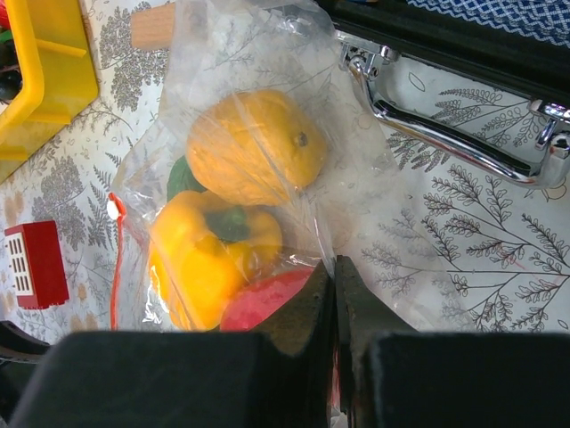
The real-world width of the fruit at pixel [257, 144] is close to 6cm.
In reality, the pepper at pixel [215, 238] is 6cm wide.
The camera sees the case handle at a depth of 16cm.
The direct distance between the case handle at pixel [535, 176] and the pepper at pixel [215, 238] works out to 14cm.
